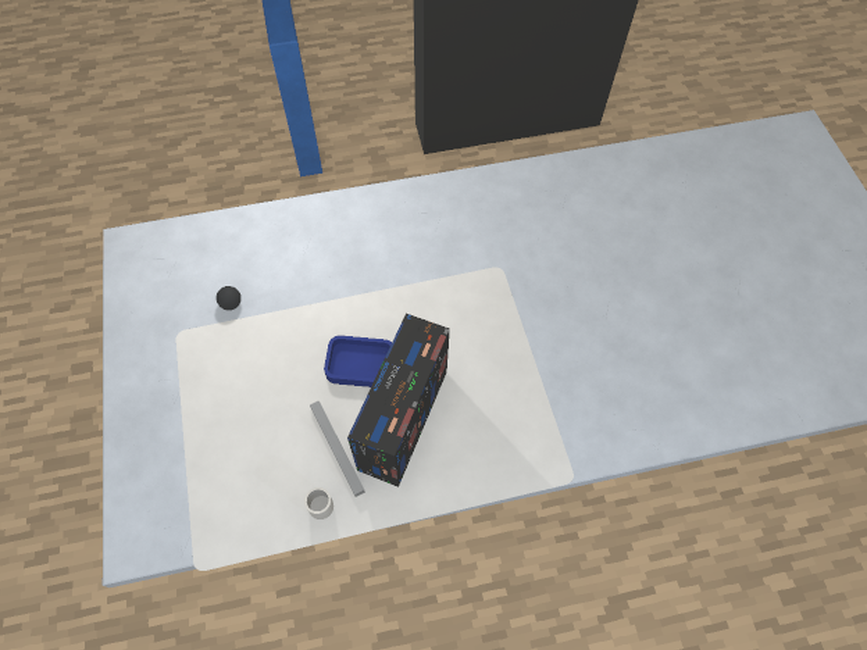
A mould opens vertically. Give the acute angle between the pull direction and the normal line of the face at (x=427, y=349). 0°
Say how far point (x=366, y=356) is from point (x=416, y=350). 189 millimetres
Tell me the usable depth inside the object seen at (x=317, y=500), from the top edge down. 36 millimetres
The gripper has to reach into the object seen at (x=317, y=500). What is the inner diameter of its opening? 32 millimetres
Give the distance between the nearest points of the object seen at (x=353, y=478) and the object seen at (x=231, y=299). 232 millimetres
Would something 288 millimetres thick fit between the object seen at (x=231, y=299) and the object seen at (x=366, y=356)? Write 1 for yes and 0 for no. 0
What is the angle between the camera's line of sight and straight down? 28°
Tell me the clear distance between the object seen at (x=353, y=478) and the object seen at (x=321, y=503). 33 millimetres
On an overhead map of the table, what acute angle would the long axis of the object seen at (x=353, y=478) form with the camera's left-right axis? 61°
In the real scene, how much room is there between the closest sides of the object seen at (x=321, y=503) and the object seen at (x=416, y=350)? 58 millimetres
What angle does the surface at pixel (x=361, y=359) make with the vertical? 90°
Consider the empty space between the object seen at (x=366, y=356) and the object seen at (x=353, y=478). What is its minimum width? 41 millimetres
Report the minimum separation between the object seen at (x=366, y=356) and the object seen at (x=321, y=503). 186 millimetres
